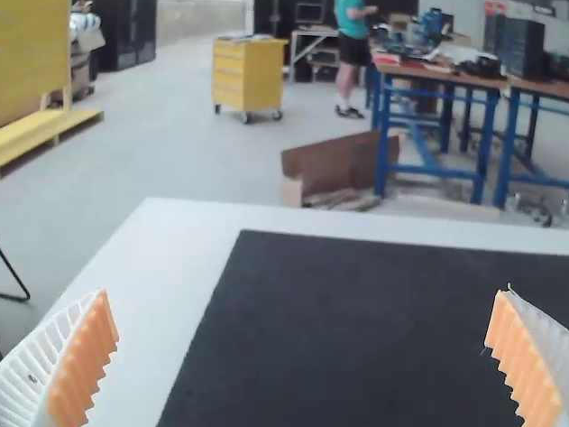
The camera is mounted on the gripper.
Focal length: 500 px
The spot at pixel (x=388, y=233) is how far from the white tabletop at (x=149, y=267)? Use a full sentence. -> The segment joining the white tabletop at (x=149, y=267) and the spot at pixel (x=388, y=233) has a length of 0.48 m.
For my depth test, please say which of the white tabletop at (x=149, y=267) and the spot at pixel (x=168, y=385) is the farther object. Use a full sentence. -> Between the white tabletop at (x=149, y=267) and the spot at pixel (x=168, y=385), the more distant from the lens is the white tabletop at (x=149, y=267).
Determine whether the spot at pixel (x=388, y=233) is located at a distance greater than 0.77 m from the camera. Yes or no? -> yes
If you measured from the camera, would the spot at pixel (x=180, y=79) or the spot at pixel (x=228, y=287) be closer? Use a full sentence. -> Between the spot at pixel (x=228, y=287) and the spot at pixel (x=180, y=79), the nearer to the camera turns out to be the spot at pixel (x=228, y=287).
Camera-to-spot at pixel (x=56, y=248) range? Use a full sentence. -> The spot at pixel (x=56, y=248) appears at a camera distance of 2.18 m.
Distance from camera to the spot at pixel (x=105, y=233): does it exceed 3.3 m? Yes or no? -> no
What's the depth to the spot at pixel (x=531, y=205)? Use a full sentence. -> The depth at the spot at pixel (x=531, y=205) is 2.74 m.
